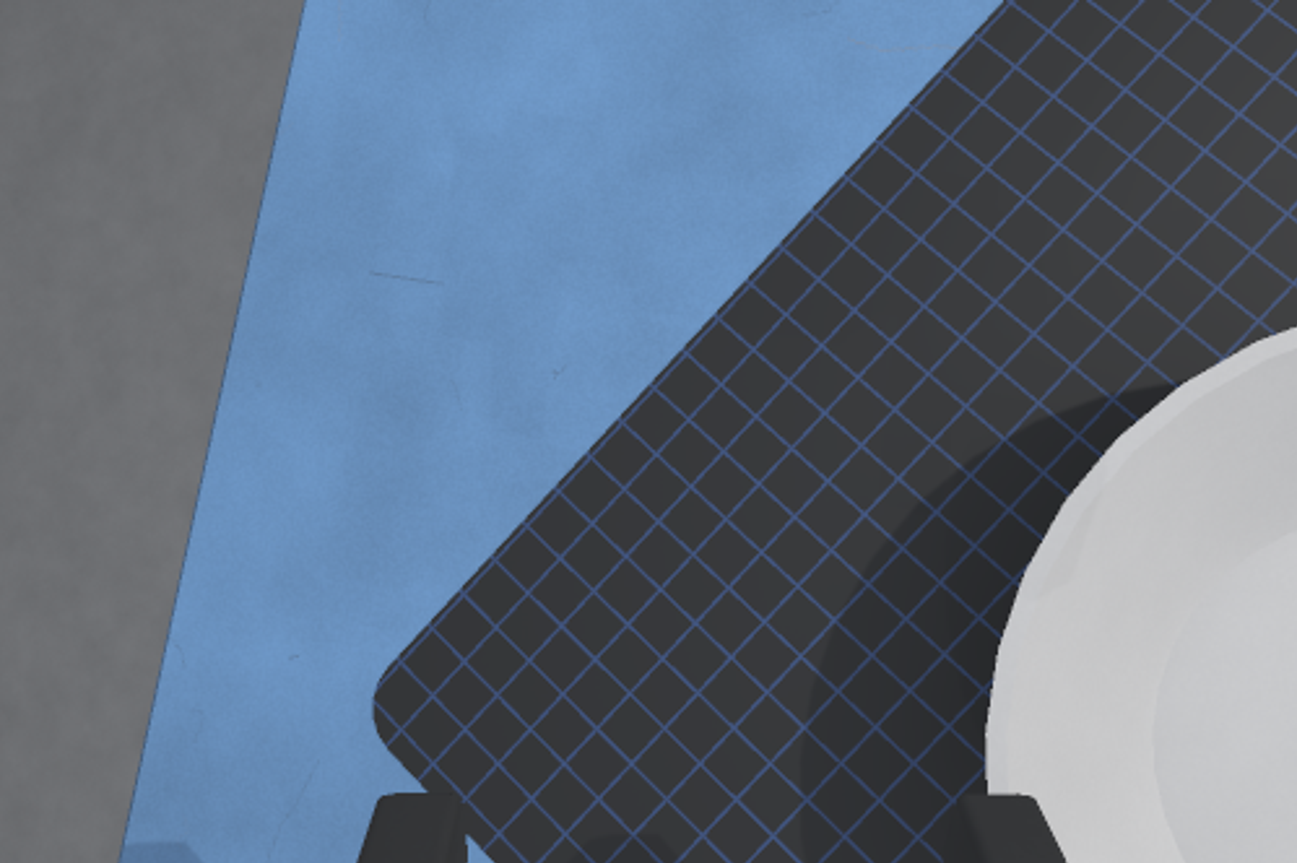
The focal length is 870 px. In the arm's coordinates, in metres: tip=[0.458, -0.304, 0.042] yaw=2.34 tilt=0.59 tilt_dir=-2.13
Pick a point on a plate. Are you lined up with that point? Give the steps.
Plate: pixel (1277, 643)
Where the gripper would land: (726, 736)
Error right in the image ≈ 0.092 m
Error up in the image ≈ 0.020 m
Image right, in the arm's axes = (cos(yaw), sin(yaw)) = (cos(2.34), sin(2.34)) = (-0.696, 0.718)
Image up, in the arm's axes = (-sin(yaw), cos(yaw)) = (-0.718, -0.696)
Move = error right * image right + error up * image up = 0.092 * (-0.696, 0.718) + 0.020 * (-0.718, -0.696) = (-0.078, 0.052) m
Target = tip + move = (0.458, -0.304) + (-0.078, 0.052) = (0.380, -0.252) m
Distance to move = sqrt((-0.078)^2 + 0.052^2) = 0.094 m
Lined up (within 0.02 m)? 0.094 >= 0.02, so no
